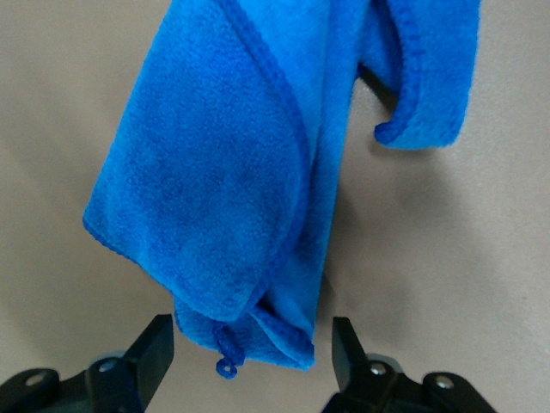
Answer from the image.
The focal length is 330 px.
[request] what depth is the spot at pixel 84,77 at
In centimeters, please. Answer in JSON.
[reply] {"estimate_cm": 15.5}
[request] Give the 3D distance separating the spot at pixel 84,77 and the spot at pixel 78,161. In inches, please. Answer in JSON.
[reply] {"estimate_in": 1.6}
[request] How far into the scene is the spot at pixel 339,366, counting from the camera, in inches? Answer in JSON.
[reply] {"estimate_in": 5.2}
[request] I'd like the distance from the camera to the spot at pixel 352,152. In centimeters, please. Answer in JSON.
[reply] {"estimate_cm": 13.7}
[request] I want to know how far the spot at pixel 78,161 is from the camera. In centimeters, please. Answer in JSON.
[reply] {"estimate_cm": 16.8}
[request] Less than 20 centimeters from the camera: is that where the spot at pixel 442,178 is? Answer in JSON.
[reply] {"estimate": true}
